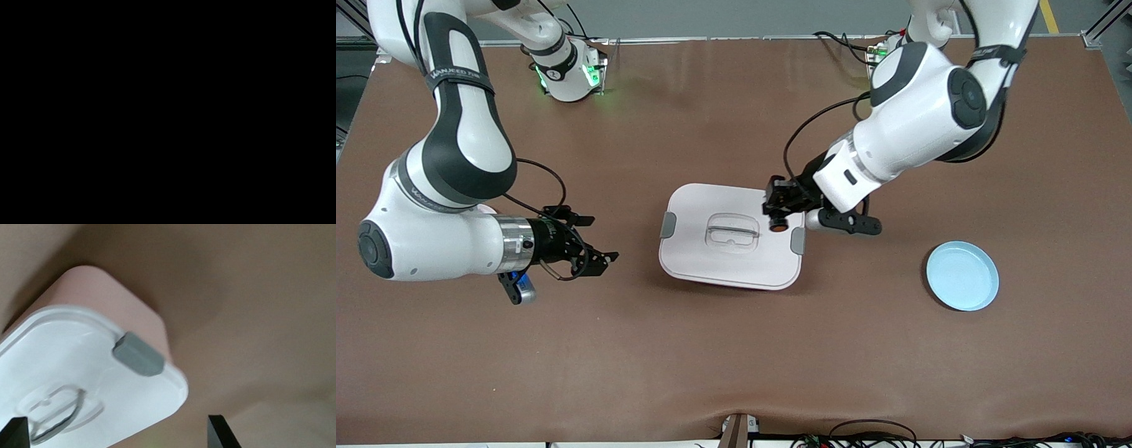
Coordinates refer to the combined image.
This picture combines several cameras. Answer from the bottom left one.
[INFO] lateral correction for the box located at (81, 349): left
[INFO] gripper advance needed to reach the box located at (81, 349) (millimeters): 178
